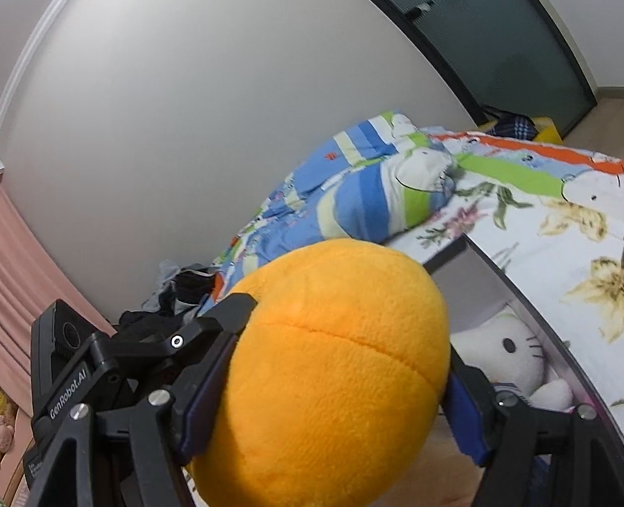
Is the spot at <398, 125> located more distant from the camera compared to the spot at <542, 295>? Yes or no?
yes
Figure out whether the spot at <127, 394> or the spot at <565, 212> is nearer the camera.
the spot at <127, 394>
The box at <493, 271>: less than 90 millimetres from camera? Yes or no? (Use "null" if it's out of view.)
no
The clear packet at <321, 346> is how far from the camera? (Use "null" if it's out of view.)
null
